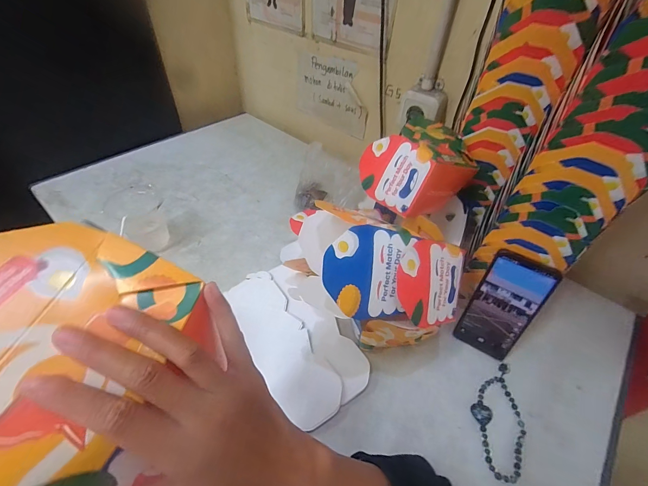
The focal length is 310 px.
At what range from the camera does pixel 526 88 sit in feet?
1.32

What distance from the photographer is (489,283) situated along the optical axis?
44.1 cm

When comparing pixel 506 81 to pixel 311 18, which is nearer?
pixel 506 81

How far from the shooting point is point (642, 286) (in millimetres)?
562

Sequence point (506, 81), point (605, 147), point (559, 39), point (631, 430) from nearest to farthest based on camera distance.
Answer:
point (605, 147), point (559, 39), point (506, 81), point (631, 430)

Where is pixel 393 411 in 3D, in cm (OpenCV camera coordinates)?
(9.3, 22.6, 42.1)

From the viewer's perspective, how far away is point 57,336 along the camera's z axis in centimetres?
15.0

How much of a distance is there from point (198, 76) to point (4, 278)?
3.252 feet

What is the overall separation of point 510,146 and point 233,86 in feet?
2.97

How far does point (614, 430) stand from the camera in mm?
420

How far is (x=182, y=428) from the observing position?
15.7cm

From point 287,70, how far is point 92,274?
0.89 meters

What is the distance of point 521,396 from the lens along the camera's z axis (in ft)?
1.45

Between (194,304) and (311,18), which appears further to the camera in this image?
(311,18)

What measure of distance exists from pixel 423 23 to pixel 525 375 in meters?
0.64

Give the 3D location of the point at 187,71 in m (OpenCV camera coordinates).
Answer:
(-0.407, -0.510, 0.938)

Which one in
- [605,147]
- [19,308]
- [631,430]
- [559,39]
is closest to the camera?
[19,308]

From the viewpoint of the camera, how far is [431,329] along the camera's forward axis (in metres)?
0.43

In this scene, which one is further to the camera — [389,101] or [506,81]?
[389,101]

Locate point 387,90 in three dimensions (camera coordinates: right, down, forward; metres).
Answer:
(0.143, -0.343, 0.707)

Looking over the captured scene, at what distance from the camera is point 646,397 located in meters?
0.55

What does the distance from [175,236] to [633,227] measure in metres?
0.84

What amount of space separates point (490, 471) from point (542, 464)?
0.220 ft
